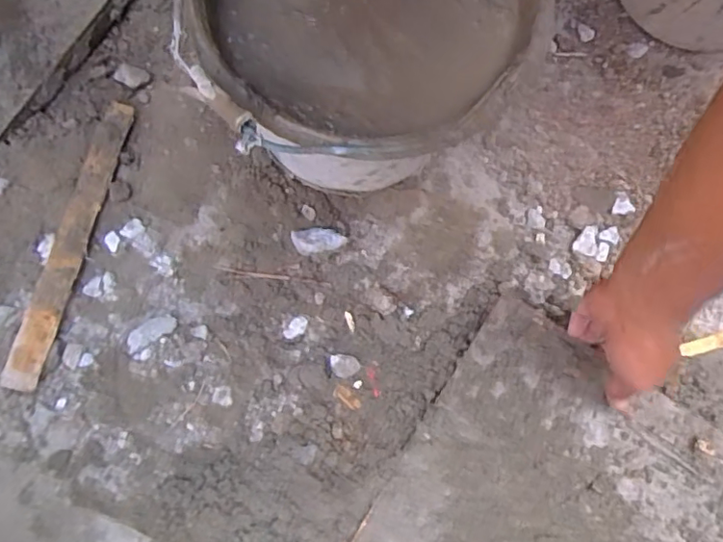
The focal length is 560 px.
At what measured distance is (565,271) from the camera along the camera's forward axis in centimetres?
60.9

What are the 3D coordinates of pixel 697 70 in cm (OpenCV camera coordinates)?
(41.5, -24.9, 69.0)

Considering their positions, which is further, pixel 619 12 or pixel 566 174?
pixel 619 12

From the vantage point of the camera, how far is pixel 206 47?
39.5cm

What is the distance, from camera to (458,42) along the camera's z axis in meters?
0.46

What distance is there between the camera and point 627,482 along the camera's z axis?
1.712 feet

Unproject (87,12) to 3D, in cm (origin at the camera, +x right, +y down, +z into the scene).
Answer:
(-30.0, -28.3, 58.8)

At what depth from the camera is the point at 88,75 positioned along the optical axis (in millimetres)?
594

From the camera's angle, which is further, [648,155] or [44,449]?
[648,155]

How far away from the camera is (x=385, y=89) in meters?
0.43

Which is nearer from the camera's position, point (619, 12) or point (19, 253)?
point (19, 253)

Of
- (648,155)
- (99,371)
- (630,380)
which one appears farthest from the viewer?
(648,155)

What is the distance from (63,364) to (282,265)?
0.728 ft

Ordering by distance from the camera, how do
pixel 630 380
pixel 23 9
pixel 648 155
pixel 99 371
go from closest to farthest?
1. pixel 630 380
2. pixel 99 371
3. pixel 23 9
4. pixel 648 155

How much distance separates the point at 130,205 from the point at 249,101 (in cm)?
24.6

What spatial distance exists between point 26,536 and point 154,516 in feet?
0.32

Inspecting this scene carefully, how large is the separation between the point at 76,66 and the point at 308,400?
43.8 centimetres

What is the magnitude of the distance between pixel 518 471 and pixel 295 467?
0.20 meters

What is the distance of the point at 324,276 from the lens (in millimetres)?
582

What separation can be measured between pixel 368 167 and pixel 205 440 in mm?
289

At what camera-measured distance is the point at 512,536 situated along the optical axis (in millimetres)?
492

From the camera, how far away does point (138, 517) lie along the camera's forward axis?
486 mm

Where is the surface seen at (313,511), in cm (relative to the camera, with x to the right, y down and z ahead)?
(-4.3, 20.8, 50.4)
